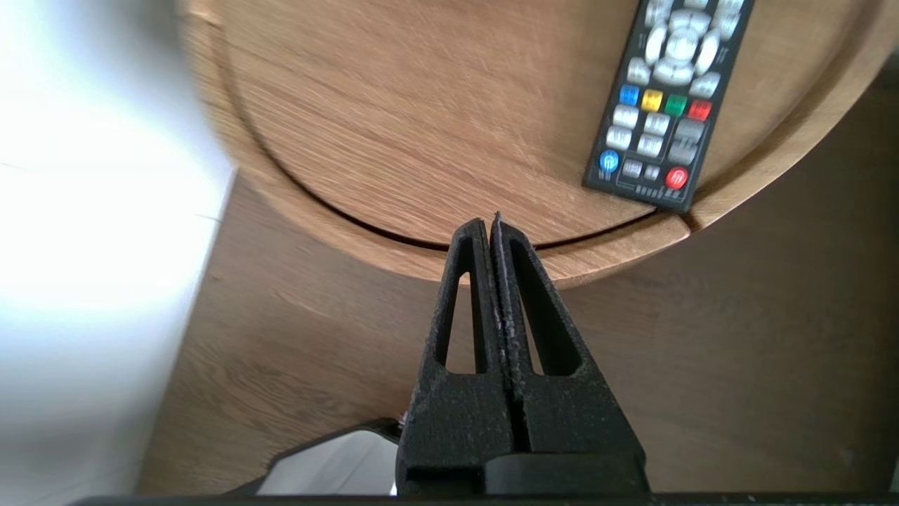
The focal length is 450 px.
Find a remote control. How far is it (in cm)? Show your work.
Location: (644, 132)
Edges: (616, 76), (719, 109)
Size in pixels = √((719 − 616)² + (109 − 76)²) = 108 px
Physical size ≈ 5.5 cm
Distance = focal length × physical size ÷ size in pixels = 450 × 5.5 ÷ 108 = 22.9 cm
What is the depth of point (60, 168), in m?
0.622
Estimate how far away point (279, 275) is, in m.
0.883
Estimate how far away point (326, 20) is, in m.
0.307
